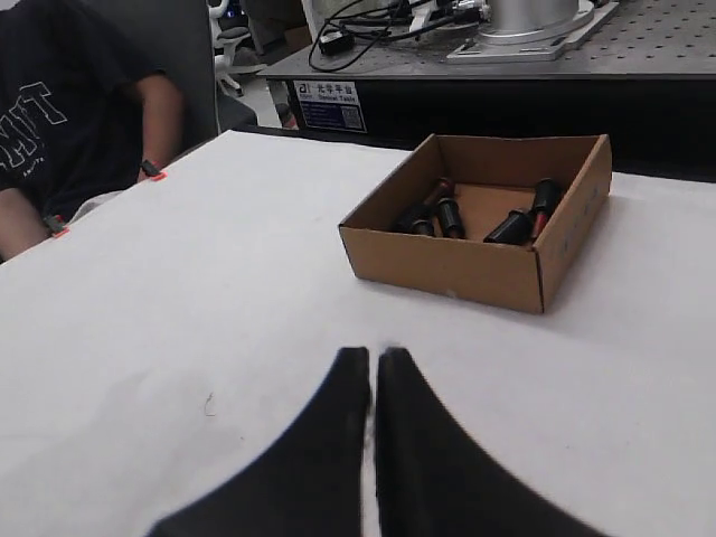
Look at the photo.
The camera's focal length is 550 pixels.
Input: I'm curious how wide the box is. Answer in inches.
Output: 7.2 inches
